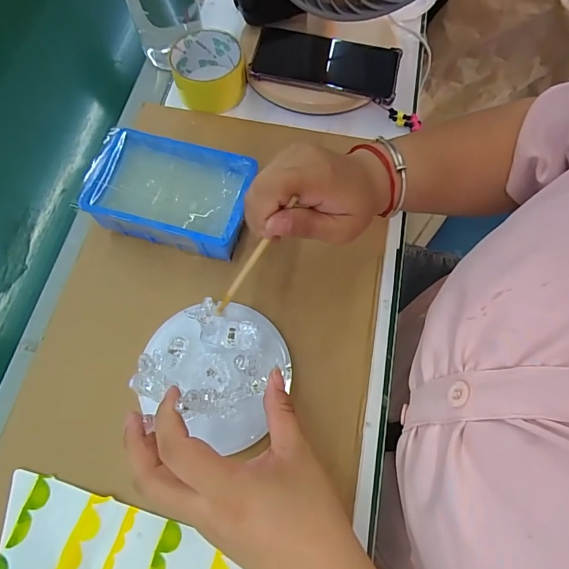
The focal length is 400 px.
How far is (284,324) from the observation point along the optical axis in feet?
1.214

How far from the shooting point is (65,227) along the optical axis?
15.78 inches

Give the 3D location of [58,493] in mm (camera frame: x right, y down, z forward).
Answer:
(-180, 167, 316)

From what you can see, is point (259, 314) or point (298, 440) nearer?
point (298, 440)

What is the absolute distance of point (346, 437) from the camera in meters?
0.330

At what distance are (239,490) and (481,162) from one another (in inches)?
12.19

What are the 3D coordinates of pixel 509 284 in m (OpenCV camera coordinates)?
(0.128, 0.000, 0.225)

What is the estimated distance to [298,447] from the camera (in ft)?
0.778

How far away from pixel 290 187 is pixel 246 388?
6.74 inches

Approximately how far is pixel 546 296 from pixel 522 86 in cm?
92.6

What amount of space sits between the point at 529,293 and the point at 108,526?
1.109ft

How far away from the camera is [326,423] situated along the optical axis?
0.331 meters

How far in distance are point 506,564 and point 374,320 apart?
0.223 metres

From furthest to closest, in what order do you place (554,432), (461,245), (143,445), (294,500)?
1. (461,245)
2. (143,445)
3. (294,500)
4. (554,432)

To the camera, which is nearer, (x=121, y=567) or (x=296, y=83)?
(x=121, y=567)

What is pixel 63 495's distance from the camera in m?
0.315

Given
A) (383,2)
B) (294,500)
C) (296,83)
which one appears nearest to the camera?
(294,500)

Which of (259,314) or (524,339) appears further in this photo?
(259,314)

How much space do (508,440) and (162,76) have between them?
514 mm

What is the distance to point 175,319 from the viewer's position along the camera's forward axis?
0.361 metres

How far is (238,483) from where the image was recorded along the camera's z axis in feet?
0.686

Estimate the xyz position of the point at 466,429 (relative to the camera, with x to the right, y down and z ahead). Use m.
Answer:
(0.099, 0.079, 0.215)

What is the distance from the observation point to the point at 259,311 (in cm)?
36.9
